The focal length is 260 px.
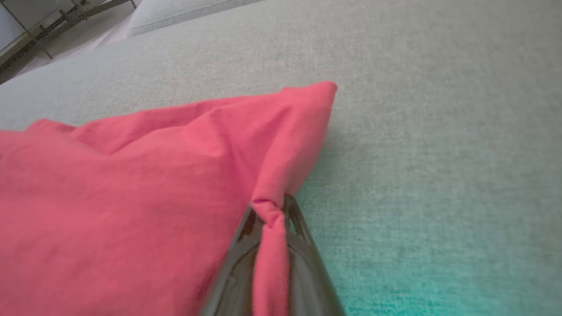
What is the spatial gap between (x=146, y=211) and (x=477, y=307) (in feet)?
0.359

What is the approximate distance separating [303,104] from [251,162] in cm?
3.1

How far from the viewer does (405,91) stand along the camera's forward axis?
0.132m

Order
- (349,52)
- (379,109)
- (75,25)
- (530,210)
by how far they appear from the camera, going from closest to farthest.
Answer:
(530,210) < (379,109) < (349,52) < (75,25)

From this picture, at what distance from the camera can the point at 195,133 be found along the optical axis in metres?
0.117

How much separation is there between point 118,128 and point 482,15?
22.7cm

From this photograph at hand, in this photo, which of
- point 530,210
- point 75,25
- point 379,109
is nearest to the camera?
point 530,210

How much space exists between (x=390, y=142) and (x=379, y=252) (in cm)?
5.0

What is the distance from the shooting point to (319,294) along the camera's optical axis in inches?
2.33

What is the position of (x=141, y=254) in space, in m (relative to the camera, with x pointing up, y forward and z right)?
(-0.030, 0.075, -0.044)

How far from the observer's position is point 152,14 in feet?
1.662

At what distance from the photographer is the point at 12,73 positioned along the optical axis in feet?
5.875

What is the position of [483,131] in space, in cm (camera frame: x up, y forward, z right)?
(1.1, 10.9, 8.4)

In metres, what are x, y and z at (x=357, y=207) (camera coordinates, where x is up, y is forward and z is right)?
(-0.019, 0.100, 0.030)

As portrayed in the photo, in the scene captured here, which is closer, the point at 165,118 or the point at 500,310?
the point at 500,310

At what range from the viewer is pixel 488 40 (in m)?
0.145

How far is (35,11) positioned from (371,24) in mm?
2880

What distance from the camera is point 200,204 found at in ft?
0.294

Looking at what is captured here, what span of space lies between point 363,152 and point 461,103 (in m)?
0.051

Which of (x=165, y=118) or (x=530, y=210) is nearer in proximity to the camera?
(x=530, y=210)

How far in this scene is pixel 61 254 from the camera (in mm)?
76

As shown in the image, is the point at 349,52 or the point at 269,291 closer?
the point at 269,291

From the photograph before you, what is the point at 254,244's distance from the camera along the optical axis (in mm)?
75
